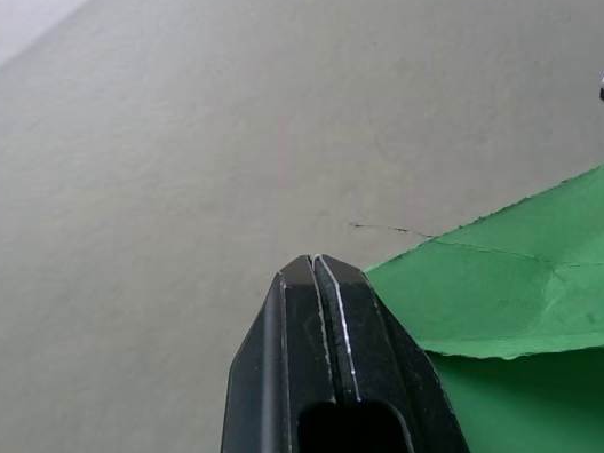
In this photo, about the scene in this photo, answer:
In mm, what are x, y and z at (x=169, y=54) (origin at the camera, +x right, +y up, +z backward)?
(-44, 57, -150)

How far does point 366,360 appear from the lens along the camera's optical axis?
0.202ft

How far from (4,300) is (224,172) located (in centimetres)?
6.2

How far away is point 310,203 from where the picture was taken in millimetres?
116

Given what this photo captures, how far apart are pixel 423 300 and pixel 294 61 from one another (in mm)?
88

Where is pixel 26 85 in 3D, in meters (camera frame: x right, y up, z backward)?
(-0.090, 0.046, -0.143)

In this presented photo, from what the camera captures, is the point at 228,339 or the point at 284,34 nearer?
the point at 228,339

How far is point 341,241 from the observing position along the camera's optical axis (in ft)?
0.36

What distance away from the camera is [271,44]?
152 mm

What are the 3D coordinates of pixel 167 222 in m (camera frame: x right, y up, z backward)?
(-0.034, 0.001, -0.112)

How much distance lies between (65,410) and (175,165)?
0.07 metres

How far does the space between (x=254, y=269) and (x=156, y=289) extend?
0.076 feet

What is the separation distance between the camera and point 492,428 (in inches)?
3.31

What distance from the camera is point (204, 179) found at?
0.12 m

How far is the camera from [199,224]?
112 mm

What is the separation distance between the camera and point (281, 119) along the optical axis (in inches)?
5.26

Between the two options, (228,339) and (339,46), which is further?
(339,46)

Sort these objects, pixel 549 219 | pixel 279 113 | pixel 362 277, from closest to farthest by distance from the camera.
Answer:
pixel 362 277
pixel 549 219
pixel 279 113

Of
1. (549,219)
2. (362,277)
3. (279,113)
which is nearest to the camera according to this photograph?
(362,277)

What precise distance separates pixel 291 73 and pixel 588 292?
0.10 m

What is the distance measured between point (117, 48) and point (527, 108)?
0.435 feet

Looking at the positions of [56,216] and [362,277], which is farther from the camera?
[56,216]

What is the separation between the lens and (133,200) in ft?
0.38
